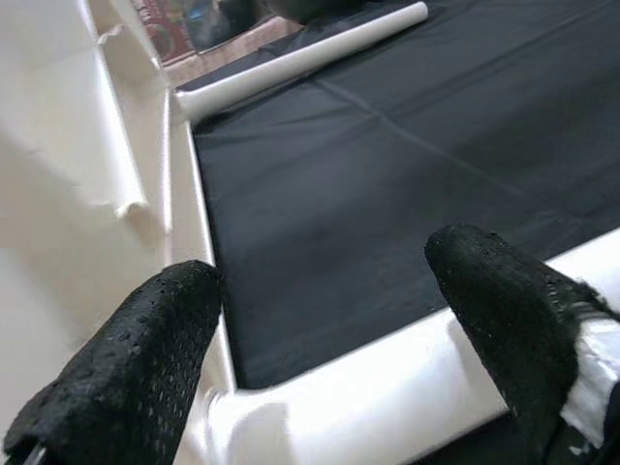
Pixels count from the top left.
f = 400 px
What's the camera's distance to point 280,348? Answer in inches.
8.2
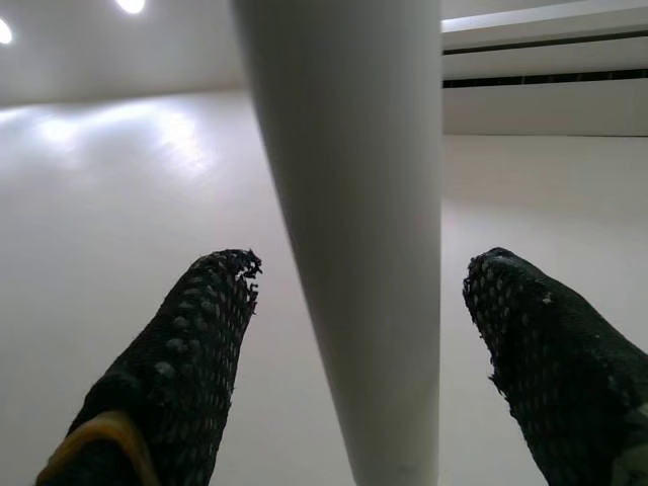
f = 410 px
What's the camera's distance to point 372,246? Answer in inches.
2.7
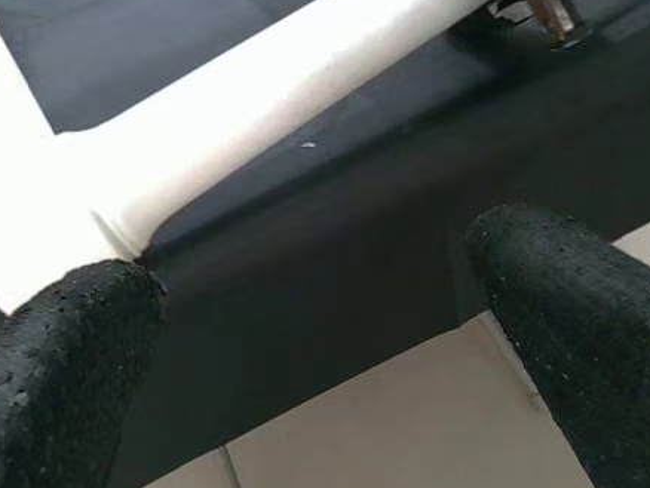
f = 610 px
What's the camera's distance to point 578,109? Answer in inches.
9.7
